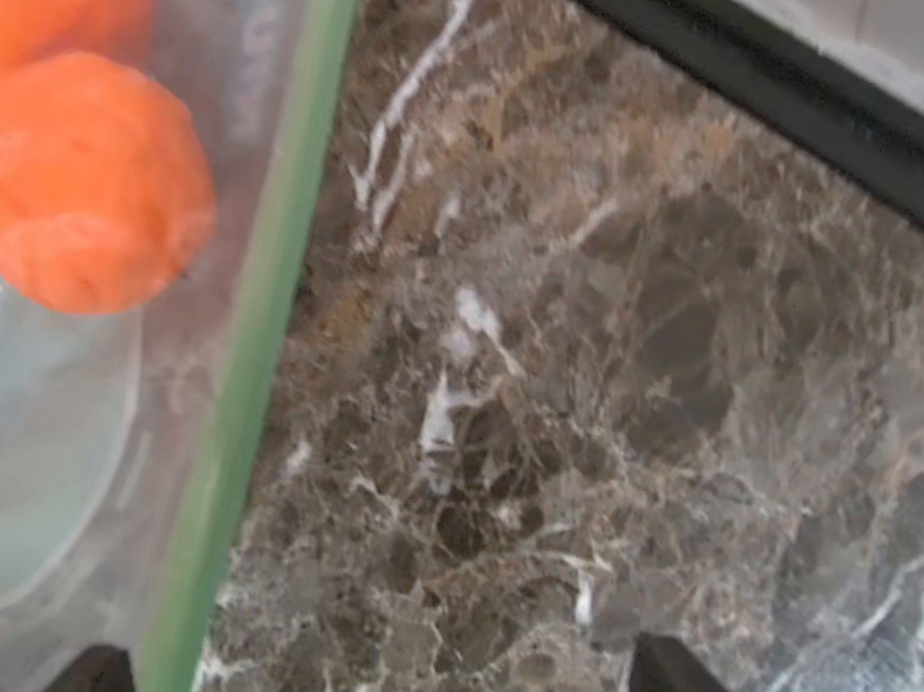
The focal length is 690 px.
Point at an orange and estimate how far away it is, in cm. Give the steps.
Pixel: (71, 170)
Edge pixels: (5, 280), (160, 86)
Span in the image = sqrt((160 - 5)^2 + (280 - 86)^2) = 248 px
Physical span: about 6.2 cm
Depth = focal length * physical span / span in the image = 690 * 6.2 / 248 = 17.2 cm
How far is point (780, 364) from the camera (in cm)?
17.9
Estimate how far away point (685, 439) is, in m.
0.18
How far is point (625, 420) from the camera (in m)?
0.18
